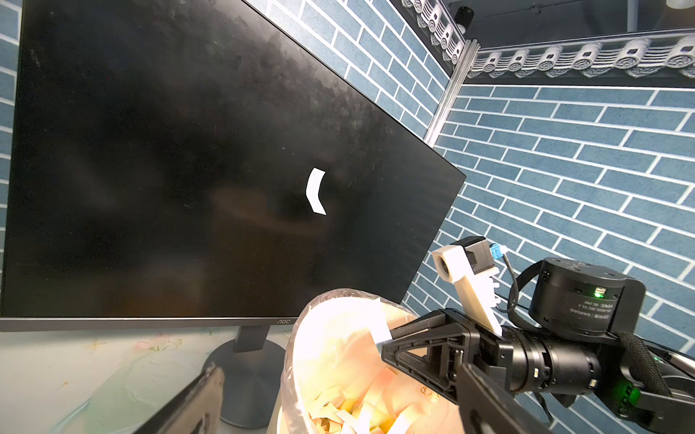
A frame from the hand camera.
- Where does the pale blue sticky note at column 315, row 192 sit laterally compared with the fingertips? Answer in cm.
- 3.5 centimeters left
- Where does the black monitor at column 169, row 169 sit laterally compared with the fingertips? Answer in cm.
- 17.7 centimeters left
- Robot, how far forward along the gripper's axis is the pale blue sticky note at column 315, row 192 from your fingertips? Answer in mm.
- 273 millimeters
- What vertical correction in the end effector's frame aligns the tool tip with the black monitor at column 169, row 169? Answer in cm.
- 2.8 centimeters up
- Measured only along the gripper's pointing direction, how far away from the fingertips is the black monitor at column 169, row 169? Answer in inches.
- 7.5 inches
